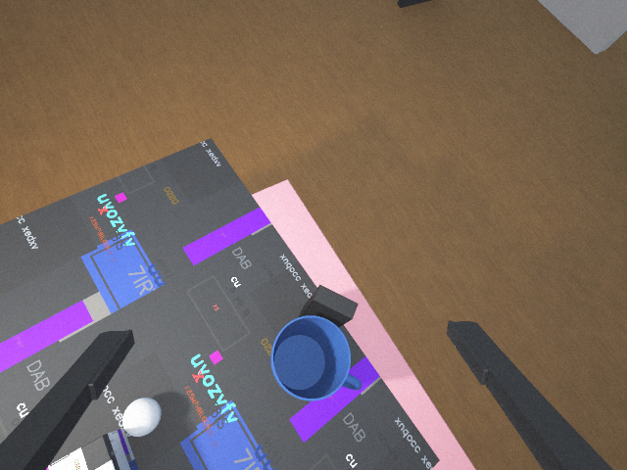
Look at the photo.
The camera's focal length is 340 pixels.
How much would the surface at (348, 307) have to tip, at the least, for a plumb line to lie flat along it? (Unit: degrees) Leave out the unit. 90
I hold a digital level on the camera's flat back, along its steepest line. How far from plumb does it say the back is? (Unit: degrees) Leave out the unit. 64
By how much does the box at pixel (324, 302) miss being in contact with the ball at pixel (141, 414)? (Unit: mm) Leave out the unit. 203
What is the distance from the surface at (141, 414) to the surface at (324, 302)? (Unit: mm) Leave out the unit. 244
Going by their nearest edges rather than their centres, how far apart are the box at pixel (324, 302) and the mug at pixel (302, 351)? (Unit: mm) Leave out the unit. 6
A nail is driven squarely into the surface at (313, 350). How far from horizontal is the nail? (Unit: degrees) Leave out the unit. 89
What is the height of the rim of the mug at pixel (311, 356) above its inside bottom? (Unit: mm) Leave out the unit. 93
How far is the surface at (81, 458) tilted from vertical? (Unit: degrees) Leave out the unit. 90
